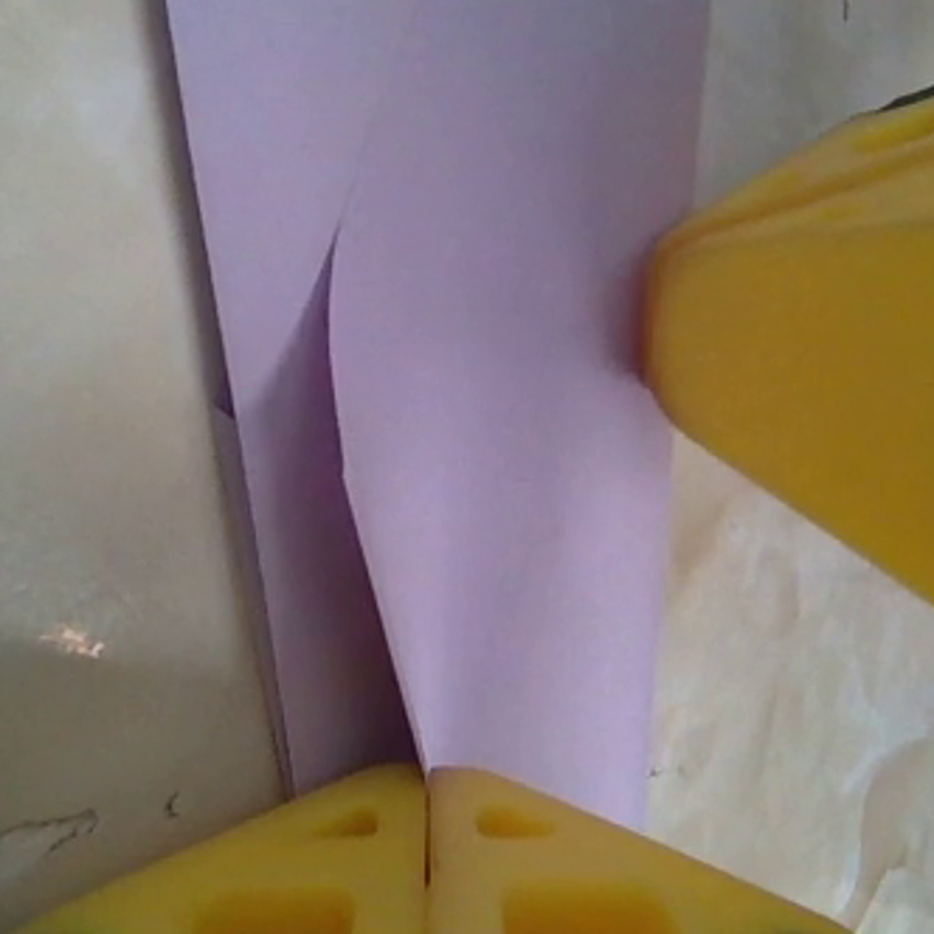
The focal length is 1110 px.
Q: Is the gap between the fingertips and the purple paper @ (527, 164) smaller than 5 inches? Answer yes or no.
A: Yes.
